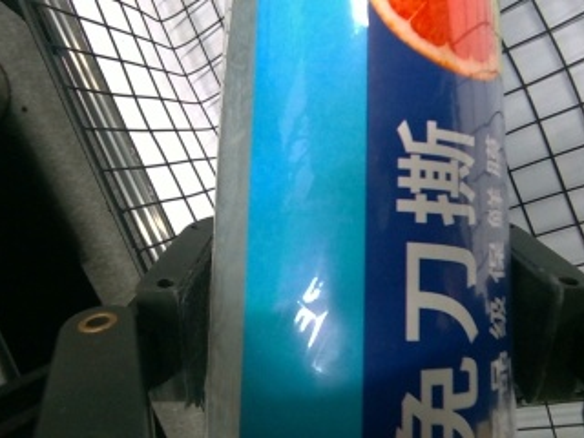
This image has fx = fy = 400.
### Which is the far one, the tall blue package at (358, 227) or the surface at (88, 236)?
The surface at (88, 236)

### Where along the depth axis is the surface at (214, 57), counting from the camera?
17.9 centimetres

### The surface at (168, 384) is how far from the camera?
7.5 centimetres

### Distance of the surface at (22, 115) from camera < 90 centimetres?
No

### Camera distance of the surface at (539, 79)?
12.8 centimetres

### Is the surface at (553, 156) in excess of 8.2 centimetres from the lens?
Yes

